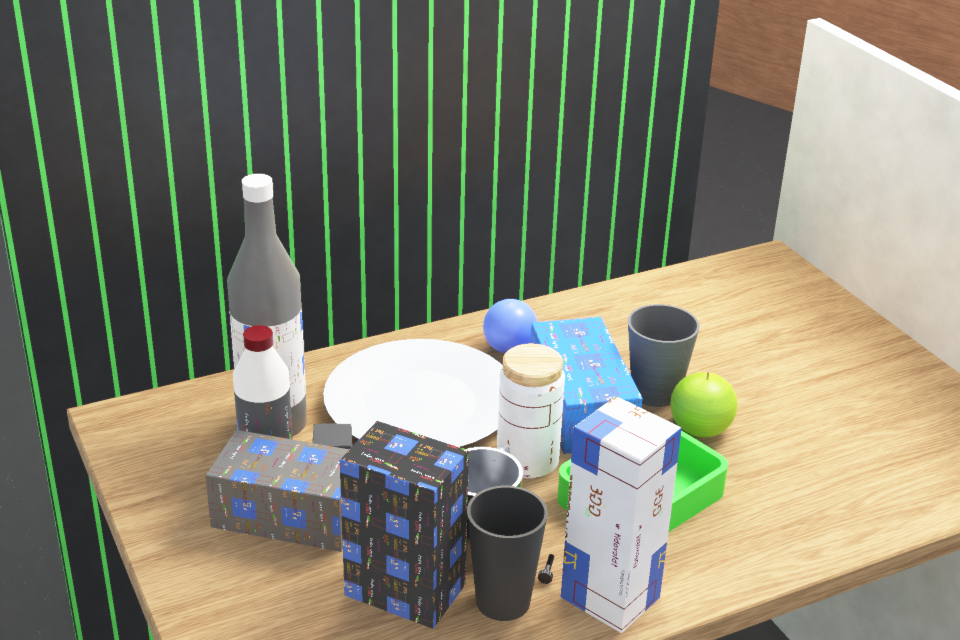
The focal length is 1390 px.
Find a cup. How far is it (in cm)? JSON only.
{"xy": [505, 555], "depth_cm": 125.3}
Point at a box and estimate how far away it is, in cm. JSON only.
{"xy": [619, 512], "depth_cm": 123.2}
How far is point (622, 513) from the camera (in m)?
1.23
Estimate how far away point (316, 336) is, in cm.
196.7
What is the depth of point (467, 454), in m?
1.26
